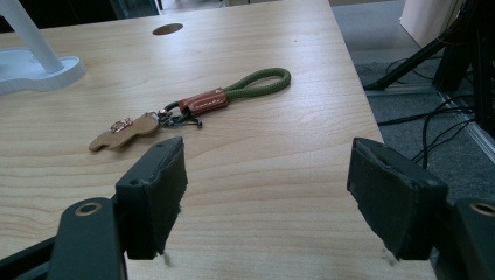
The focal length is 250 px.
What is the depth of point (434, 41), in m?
1.084
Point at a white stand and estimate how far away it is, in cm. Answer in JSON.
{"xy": [33, 70], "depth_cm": 31.2}
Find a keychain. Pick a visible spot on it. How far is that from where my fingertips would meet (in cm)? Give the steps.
Where the fingertips would meet: pixel (266, 154), depth ≈ 11.2 cm
Keychain: pixel (211, 100), depth ≈ 21.3 cm
Forward = object depth - fingertip depth = 21.3 - 11.2 = 10.1 cm
Right of the fingertips ≈ -3.8 cm
Down from the fingertips ≈ -3.9 cm
Distance = sqrt(forward^2 + right^2 + down^2) = sqrt(10.1^2 + (-3.8)^2 + (-3.9)^2) = 11.5 cm
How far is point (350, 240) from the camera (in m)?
0.122
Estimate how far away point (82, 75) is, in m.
0.311
